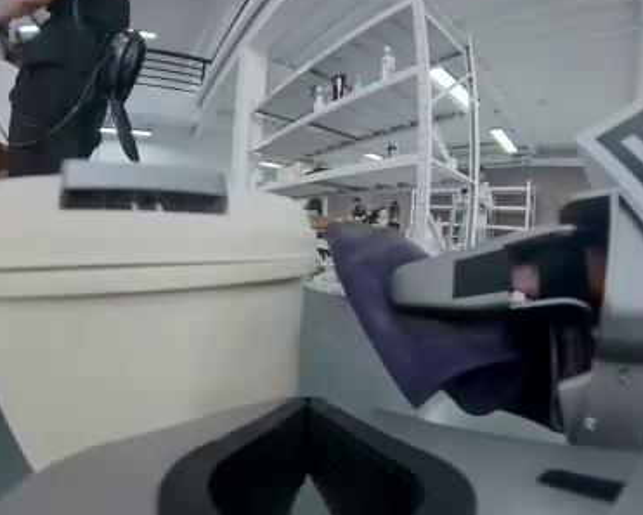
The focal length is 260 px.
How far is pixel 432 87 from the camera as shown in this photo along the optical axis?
1103 millimetres

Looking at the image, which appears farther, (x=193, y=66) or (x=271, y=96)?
(x=193, y=66)

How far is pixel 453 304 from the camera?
0.392 feet

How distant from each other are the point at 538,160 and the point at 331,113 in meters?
5.776

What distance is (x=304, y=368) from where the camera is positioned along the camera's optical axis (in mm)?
726

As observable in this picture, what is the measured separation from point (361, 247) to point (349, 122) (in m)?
1.824

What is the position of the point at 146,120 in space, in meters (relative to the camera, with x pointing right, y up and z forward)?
(-3.286, 2.664, 4.068)

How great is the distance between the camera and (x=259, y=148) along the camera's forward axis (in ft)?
7.679

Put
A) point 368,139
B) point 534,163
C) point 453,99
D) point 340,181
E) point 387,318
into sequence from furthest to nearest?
1. point 534,163
2. point 368,139
3. point 340,181
4. point 453,99
5. point 387,318

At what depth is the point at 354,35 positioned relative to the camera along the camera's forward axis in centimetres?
129.2

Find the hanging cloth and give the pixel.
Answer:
(425, 326)

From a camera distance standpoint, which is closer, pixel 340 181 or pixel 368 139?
pixel 340 181

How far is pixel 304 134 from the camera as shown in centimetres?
198.5

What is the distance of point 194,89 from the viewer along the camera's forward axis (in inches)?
169.77

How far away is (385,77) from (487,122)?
13.840ft

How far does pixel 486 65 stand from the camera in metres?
2.544

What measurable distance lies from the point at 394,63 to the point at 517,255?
153.1cm

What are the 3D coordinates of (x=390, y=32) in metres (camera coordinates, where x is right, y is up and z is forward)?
(0.416, 1.301, 1.235)
